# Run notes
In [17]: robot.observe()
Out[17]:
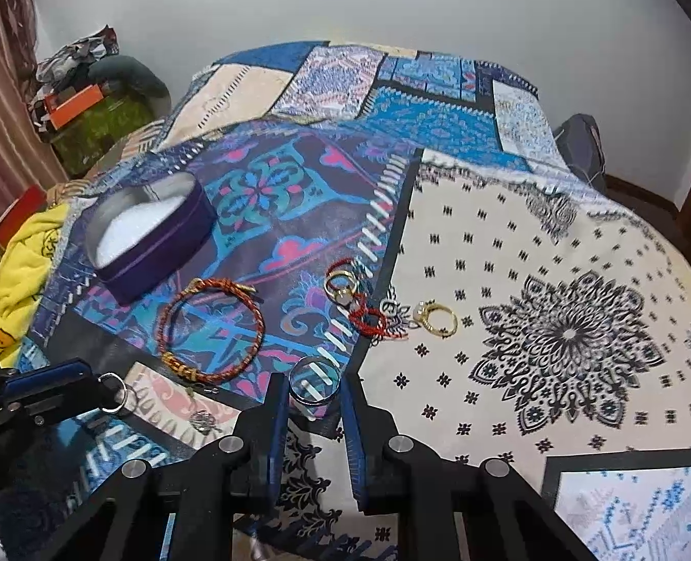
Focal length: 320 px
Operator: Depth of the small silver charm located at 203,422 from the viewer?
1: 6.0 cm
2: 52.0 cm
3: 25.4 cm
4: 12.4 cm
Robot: 4
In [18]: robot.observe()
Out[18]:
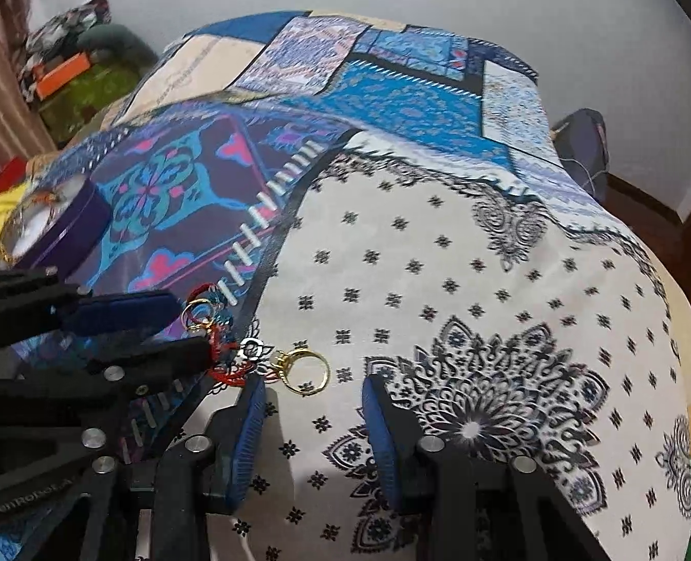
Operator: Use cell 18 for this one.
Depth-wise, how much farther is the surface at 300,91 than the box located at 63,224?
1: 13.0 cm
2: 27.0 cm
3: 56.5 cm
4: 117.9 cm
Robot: 2
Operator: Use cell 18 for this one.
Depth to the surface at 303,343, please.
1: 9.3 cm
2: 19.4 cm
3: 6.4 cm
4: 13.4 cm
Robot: 4
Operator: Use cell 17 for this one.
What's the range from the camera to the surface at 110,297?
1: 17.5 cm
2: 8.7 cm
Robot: 1
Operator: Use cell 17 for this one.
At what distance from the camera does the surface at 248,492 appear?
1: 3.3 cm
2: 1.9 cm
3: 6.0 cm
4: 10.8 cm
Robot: 3
